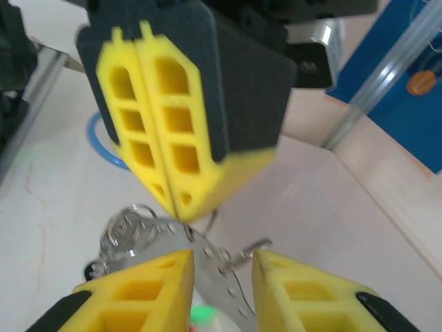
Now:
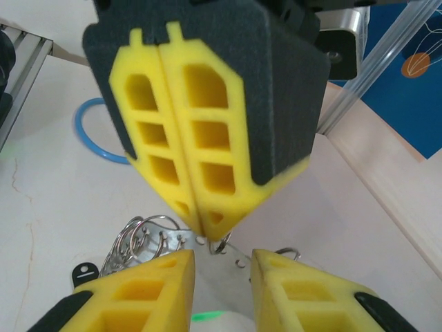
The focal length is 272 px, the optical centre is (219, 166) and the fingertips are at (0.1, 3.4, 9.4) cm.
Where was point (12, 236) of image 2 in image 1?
[24, 237]
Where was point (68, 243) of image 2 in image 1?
[78, 245]
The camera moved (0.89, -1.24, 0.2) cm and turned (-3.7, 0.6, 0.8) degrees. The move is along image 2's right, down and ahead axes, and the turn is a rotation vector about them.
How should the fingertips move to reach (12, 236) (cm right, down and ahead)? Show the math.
Match in image 1: (24, 237)
Lens distortion: small
Without the rotation = (24, 237) rotated by (3.7, -0.6, -0.8) degrees = (24, 222)
Disparity in y = 222 - 236 = -14 px
Pixels from centre = 222 - 166 = 56 px
Depth = (focal length * move down - pixels from centre * move ahead) / disparity = (272 * (-1.24) - 56 * 0.2) / (-14) = (-337.28 - 11.2) / (-14) = -348.48 / (-14) = 24.9 cm
Right of the camera ≈ -19.2 cm
Down from the camera ≈ 6.5 cm
Offset = (right, down, depth) - fingertips = (-19.2, 6.5, 24.9) - (0.1, 3.4, 9.4) = (-19.3, 3.1, 15.5) cm
Between the fingers? no
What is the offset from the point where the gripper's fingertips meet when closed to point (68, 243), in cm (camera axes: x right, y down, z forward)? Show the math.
Match in image 1: (78, 245)
Lens distortion: small
Without the rotation = (78, 245) rotated by (3.7, -0.6, -0.8) degrees = (78, 229)
Disparity in y = 229 - 243 = -14 px
Pixels from centre = 229 - 166 = 63 px
Depth = (focal length * move down - pixels from centre * move ahead) / disparity = (272 * (-1.24) - 63 * 0.2) / (-14) = (-337.28 - 12.6) / (-14) = -349.88 / (-14) = 25.0 cm
Right of the camera ≈ -14.0 cm
Down from the camera ≈ 7.2 cm
Offset = (right, down, depth) - fingertips = (-14.0, 7.2, 25.0) - (0.1, 3.4, 9.4) = (-14.1, 3.8, 15.6) cm
Between the fingers? no
